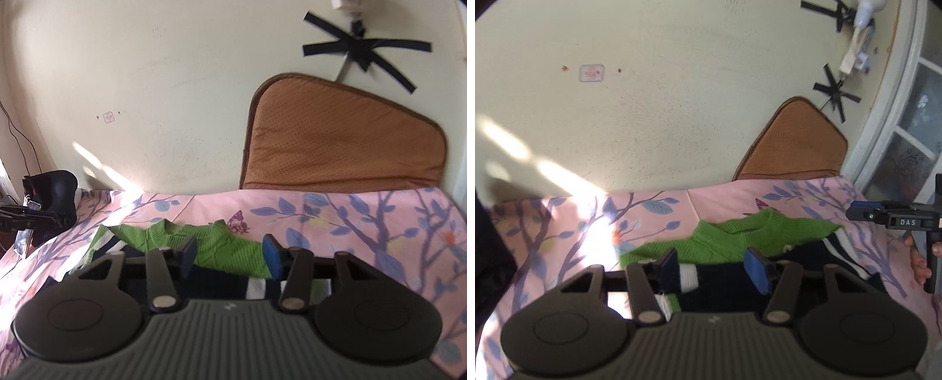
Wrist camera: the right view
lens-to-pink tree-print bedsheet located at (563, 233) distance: 10 in
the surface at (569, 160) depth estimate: 11 in
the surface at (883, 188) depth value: 23 in
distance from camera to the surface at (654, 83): 10 in
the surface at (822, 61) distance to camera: 13 in
